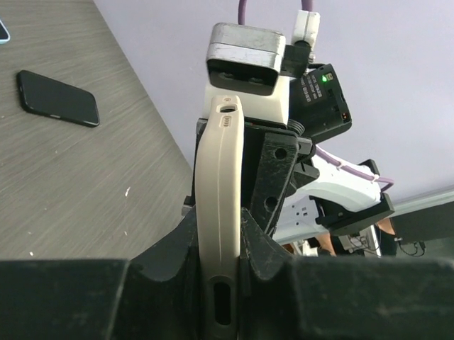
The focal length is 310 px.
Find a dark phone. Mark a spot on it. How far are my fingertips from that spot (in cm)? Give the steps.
Where the fingertips would meet: at (216, 208), depth ≈ 14.9 cm
Dark phone: at (53, 99), depth ≈ 53.3 cm
Forward = object depth - fingertip depth = 53.3 - 14.9 = 38.4 cm
Right of the fingertips ≈ -29.5 cm
Down from the fingertips ≈ -14.4 cm
Distance = sqrt(forward^2 + right^2 + down^2) = sqrt(38.4^2 + (-29.5)^2 + (-14.4)^2) = 50.5 cm
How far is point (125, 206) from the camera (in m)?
0.619
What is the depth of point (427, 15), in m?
0.668
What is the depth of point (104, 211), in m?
0.565
